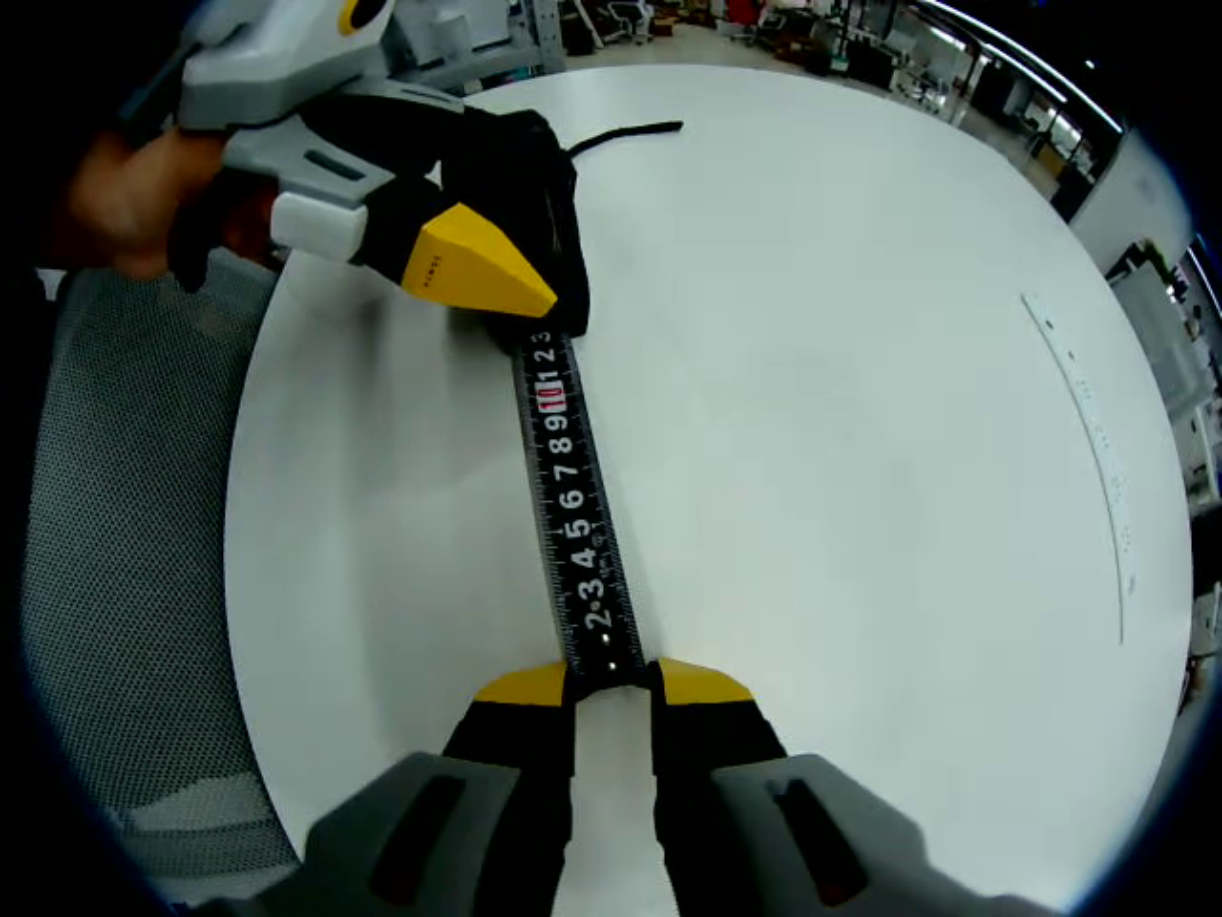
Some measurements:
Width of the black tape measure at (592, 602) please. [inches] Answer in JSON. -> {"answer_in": 0.9}
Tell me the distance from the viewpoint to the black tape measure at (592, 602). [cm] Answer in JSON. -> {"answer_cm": 11.6}
